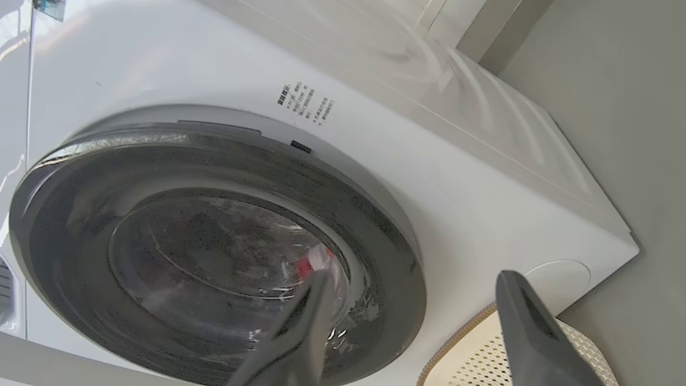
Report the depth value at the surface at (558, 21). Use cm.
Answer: 102 centimeters.
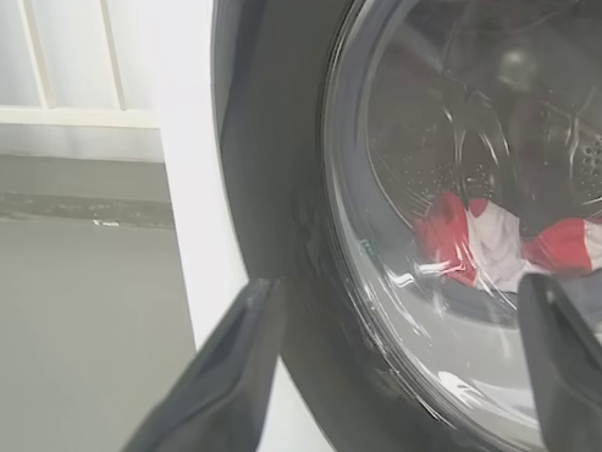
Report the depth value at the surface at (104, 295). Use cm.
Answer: 127 centimeters.
